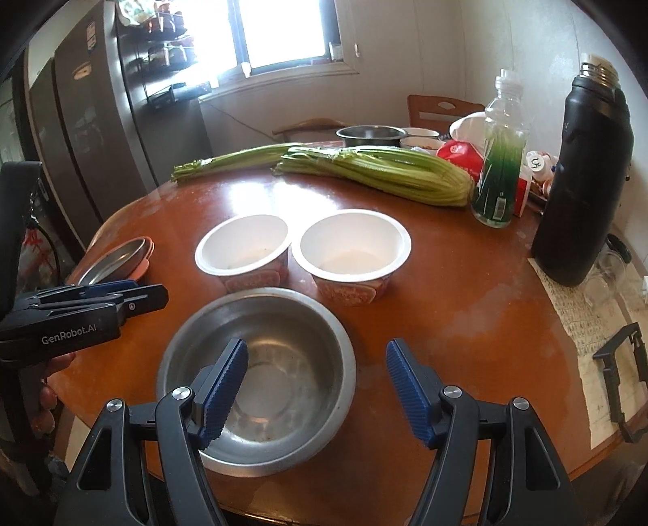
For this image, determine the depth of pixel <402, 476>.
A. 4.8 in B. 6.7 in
A. 4.8 in
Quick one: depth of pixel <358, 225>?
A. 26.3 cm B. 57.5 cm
A. 26.3 cm
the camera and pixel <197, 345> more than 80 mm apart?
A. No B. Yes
B. Yes
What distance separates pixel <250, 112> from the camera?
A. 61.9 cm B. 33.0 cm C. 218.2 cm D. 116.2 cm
D. 116.2 cm
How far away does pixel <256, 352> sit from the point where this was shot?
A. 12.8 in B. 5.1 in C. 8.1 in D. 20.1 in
C. 8.1 in
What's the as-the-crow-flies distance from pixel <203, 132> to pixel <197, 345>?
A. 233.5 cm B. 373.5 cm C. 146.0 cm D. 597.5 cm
C. 146.0 cm
